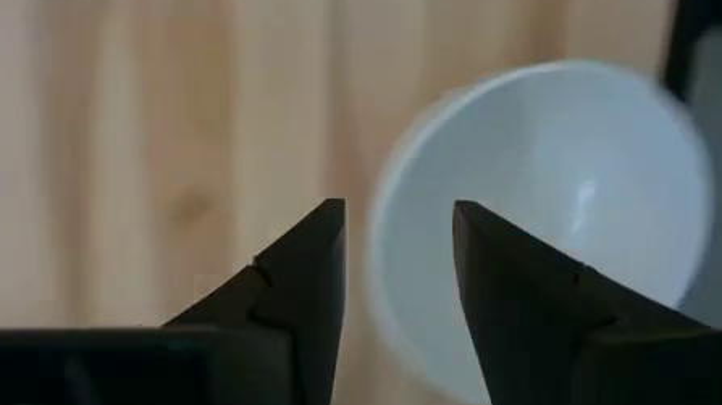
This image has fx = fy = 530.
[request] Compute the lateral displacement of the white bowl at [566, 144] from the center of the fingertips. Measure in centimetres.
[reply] Right 9.3 centimetres.
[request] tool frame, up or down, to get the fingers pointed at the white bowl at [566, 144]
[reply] Down.
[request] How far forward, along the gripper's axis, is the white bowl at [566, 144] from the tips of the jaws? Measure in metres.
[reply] 0.141 metres.
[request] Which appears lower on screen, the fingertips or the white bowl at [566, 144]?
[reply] The fingertips.
